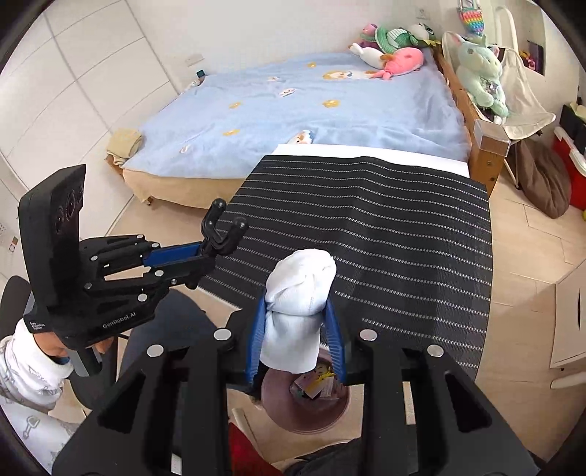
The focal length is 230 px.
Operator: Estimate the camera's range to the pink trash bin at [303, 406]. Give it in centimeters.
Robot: 52.4 cm.
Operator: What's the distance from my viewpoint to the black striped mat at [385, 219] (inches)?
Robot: 11.3 in.
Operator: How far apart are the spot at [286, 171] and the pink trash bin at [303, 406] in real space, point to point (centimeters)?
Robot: 63.2 cm.
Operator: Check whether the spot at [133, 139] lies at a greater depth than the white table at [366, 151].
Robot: Yes.
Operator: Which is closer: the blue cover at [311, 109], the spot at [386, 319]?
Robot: The spot at [386, 319].
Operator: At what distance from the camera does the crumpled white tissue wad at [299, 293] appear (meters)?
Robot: 0.100 m.
